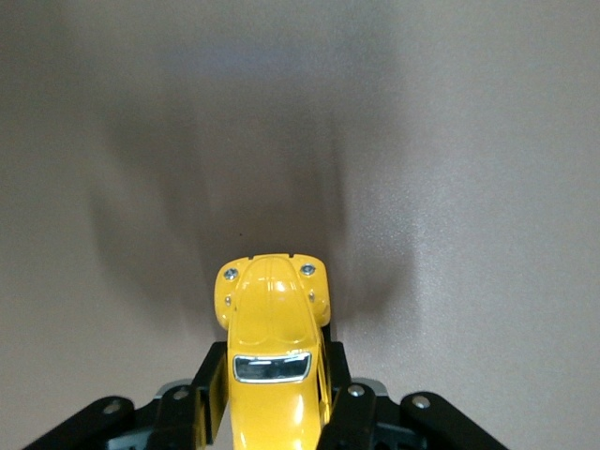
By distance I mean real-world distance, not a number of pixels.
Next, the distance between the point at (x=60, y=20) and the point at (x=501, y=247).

20.5 cm

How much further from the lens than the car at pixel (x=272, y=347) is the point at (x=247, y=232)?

3.4 cm

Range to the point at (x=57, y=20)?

14.9 cm

